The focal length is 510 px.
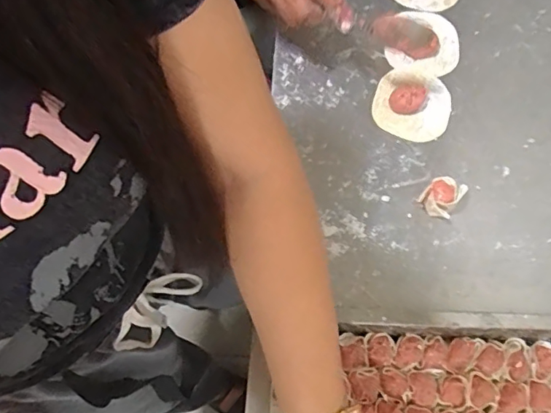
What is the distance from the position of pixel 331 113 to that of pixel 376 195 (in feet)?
0.348

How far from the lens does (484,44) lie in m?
0.582

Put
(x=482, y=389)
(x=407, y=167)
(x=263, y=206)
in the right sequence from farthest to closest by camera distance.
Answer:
1. (x=407, y=167)
2. (x=482, y=389)
3. (x=263, y=206)

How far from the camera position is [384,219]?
0.517m

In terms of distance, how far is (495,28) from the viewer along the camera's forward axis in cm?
58.6

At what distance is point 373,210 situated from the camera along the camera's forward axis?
20.54 inches

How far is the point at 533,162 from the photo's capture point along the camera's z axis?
1.730 feet

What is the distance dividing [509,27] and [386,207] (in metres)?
0.265

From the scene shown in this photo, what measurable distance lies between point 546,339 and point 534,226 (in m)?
0.122

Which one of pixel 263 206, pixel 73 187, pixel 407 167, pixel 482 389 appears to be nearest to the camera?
pixel 73 187

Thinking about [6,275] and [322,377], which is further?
[322,377]

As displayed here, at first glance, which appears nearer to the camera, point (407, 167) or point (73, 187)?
point (73, 187)

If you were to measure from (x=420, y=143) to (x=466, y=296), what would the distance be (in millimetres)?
171

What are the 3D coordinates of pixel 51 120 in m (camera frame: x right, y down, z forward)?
(-0.079, -0.030, 0.194)

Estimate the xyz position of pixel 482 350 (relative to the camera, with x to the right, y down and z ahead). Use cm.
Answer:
(19.0, 13.2, 43.8)

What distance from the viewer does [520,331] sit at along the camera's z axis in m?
0.438

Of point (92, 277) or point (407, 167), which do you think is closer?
point (92, 277)

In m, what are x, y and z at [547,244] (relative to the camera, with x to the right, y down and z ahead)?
(0.281, 0.039, 0.498)

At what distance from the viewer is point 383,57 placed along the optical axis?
0.575 m

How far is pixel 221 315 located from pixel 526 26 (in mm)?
975

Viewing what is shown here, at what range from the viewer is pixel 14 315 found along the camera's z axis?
226mm

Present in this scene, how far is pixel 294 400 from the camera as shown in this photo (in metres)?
0.333

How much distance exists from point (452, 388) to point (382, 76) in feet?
1.109
